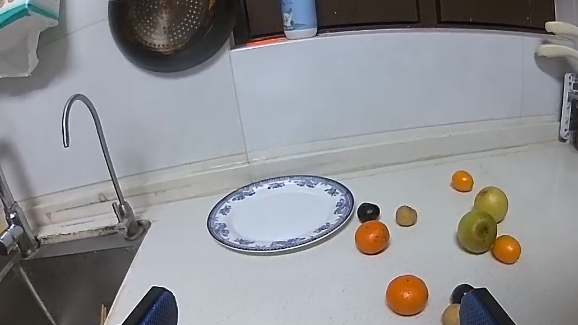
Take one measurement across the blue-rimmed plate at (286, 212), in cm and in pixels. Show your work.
Physical size: about 21.8 cm
Opposite edges: (207, 224), (353, 204)
Apparent size = sqrt((353 - 207)^2 + (224 - 204)^2) = 147 px
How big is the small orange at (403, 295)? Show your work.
Physical size: about 4.0 cm
Opposite edges: (385, 295), (428, 295)
Apparent size = 428 - 385 = 43 px
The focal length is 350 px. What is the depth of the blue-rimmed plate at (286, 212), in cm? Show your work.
Distance = focal length * physical size / apparent size = 350 * 21.8 / 147 = 51.9 cm
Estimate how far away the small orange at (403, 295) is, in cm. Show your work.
Distance = focal length * physical size / apparent size = 350 * 4.0 / 43 = 32.6 cm
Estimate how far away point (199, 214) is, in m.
0.552
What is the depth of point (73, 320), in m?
0.554
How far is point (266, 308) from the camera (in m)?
0.344
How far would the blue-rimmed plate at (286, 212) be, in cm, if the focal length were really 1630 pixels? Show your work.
Distance = focal length * physical size / apparent size = 1630 * 21.8 / 147 = 241.7 cm
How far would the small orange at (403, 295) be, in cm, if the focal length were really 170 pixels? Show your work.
Distance = focal length * physical size / apparent size = 170 * 4.0 / 43 = 15.8 cm
